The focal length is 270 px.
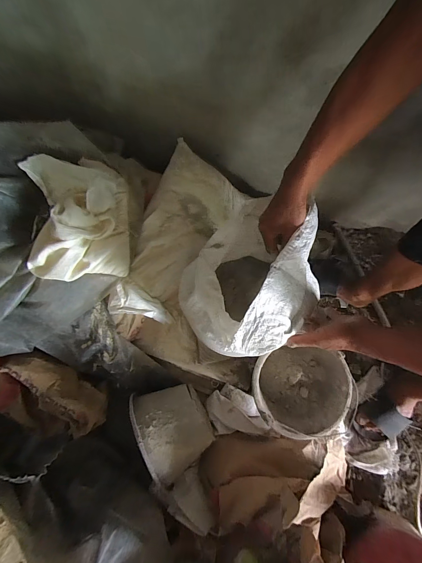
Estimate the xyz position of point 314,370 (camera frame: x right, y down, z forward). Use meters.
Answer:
(0.298, 0.256, 0.785)

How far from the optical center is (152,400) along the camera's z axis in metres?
0.734

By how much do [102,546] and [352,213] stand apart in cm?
118.8

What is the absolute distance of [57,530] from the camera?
634 millimetres

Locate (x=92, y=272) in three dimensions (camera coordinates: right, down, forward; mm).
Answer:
(-317, -24, 726)

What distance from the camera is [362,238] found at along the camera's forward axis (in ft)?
3.320

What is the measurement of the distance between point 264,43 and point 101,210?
0.482 metres

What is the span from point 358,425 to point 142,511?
2.113 feet

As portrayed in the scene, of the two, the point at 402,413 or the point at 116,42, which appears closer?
the point at 116,42

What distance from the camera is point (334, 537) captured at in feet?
1.789

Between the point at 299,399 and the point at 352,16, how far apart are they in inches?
33.02

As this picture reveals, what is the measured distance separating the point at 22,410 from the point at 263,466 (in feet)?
2.428

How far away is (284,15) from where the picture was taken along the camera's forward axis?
1.576 feet

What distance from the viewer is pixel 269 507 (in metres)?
0.612

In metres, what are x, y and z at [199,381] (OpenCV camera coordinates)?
(-0.035, 0.319, 0.868)

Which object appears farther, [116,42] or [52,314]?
[52,314]

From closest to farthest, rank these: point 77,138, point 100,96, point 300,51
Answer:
1. point 300,51
2. point 77,138
3. point 100,96

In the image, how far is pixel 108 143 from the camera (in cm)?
78.8

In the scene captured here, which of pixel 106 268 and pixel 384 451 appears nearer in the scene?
pixel 106 268

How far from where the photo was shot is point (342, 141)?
1.204 ft

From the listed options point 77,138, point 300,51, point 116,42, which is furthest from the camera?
point 77,138

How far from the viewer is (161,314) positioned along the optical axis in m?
0.833

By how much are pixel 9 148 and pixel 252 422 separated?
0.961m
